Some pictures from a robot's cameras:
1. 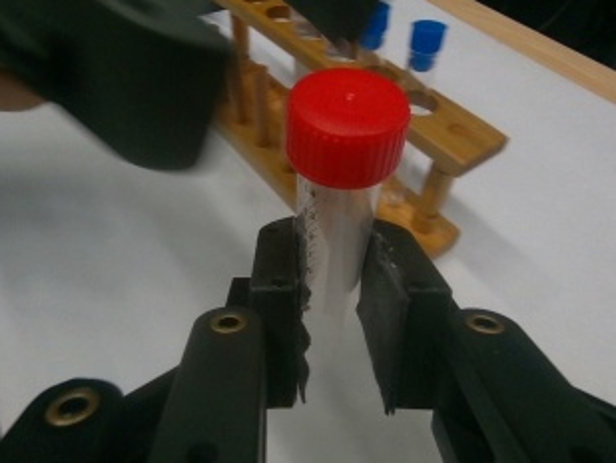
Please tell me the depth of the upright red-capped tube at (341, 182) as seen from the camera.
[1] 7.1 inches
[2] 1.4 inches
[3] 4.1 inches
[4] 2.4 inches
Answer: [4] 2.4 inches
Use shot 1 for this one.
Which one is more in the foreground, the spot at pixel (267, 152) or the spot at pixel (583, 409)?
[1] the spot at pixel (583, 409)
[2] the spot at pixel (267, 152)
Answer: [1] the spot at pixel (583, 409)
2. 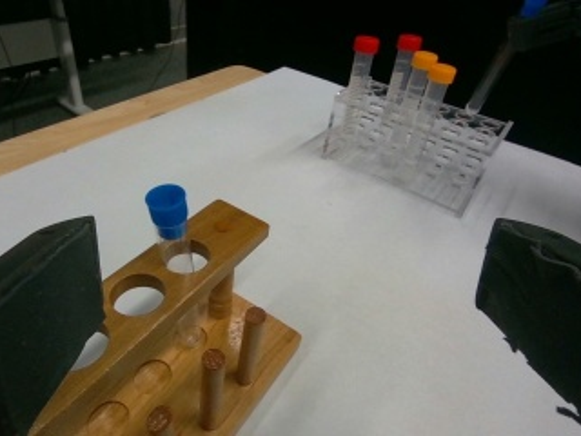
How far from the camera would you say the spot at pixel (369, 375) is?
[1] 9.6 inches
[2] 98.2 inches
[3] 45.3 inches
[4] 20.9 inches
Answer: [1] 9.6 inches
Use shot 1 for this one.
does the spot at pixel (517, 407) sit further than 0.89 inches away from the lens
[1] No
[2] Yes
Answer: [2] Yes
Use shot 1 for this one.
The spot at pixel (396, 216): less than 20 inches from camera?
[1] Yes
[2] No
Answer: [1] Yes
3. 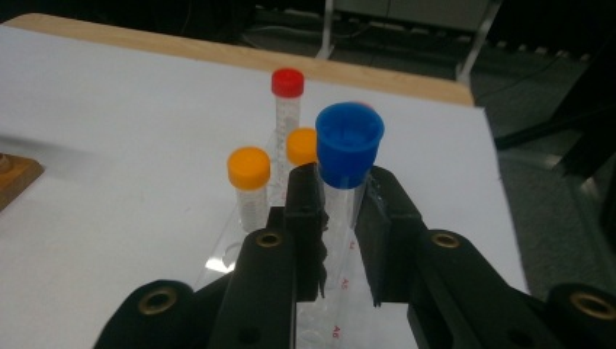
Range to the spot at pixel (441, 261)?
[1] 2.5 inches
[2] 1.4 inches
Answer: [1] 2.5 inches
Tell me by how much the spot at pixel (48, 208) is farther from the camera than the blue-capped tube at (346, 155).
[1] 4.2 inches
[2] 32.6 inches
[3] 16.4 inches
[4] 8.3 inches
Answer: [4] 8.3 inches
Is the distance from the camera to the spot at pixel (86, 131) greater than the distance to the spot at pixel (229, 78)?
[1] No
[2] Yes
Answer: [1] No
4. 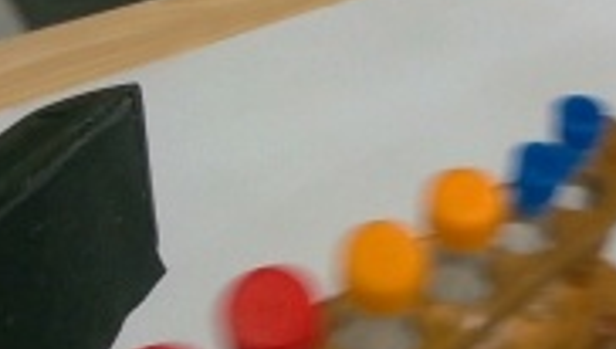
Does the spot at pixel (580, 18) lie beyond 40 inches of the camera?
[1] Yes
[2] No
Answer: [2] No
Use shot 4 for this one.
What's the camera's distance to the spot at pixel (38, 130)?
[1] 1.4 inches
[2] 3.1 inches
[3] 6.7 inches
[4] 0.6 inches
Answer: [2] 3.1 inches
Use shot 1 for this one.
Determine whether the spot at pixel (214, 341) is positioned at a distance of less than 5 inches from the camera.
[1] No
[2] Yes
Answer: [2] Yes
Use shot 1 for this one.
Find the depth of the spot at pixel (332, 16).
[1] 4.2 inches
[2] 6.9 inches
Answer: [1] 4.2 inches
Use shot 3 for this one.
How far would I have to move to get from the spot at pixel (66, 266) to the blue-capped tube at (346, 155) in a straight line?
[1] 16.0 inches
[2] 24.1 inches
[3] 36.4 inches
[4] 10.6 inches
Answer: [4] 10.6 inches
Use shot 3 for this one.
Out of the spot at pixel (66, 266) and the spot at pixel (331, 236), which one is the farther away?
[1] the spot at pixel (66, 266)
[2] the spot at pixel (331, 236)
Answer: [1] the spot at pixel (66, 266)
